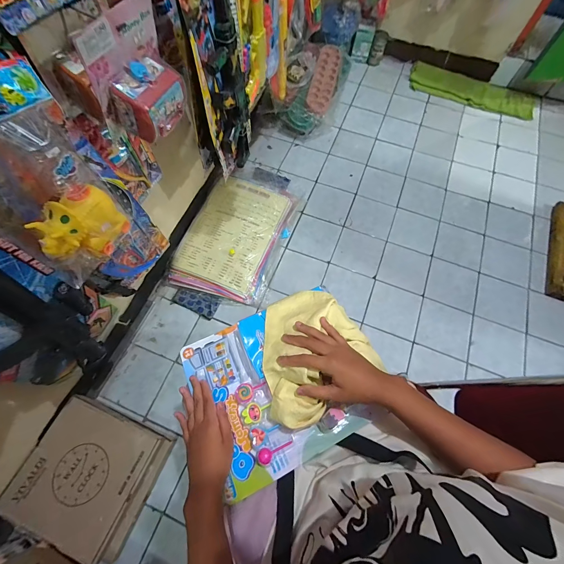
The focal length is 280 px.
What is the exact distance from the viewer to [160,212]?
0.983m

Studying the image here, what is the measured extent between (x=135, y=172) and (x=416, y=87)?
1.589m

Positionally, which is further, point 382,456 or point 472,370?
point 472,370

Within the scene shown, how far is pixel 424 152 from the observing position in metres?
1.394

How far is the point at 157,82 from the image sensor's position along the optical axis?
0.462 metres

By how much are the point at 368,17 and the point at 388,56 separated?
0.225 meters

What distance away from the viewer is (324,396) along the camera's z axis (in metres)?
0.379

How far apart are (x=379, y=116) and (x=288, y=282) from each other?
3.588 feet

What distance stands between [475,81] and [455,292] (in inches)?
47.89

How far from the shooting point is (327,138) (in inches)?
55.16

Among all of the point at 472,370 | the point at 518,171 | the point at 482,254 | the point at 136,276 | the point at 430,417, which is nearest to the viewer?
the point at 430,417

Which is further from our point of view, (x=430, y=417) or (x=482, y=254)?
(x=482, y=254)

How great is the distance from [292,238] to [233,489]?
3.172ft

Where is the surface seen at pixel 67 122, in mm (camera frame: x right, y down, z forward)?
(-382, -284, 491)

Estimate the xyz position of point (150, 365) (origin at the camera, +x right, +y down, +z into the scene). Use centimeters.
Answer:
(-48.4, 30.6, 101.5)

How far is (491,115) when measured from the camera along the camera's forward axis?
4.762 ft

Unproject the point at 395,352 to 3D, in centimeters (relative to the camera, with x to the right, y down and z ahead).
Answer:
(42.0, 25.9, 102.0)

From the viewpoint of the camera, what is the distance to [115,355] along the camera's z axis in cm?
99.4

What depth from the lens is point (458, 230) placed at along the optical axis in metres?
1.234

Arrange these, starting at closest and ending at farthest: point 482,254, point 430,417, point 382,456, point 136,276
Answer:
point 430,417
point 382,456
point 136,276
point 482,254

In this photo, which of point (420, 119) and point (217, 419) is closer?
point (217, 419)

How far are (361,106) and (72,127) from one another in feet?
4.840

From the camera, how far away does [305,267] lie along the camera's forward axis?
1120 millimetres
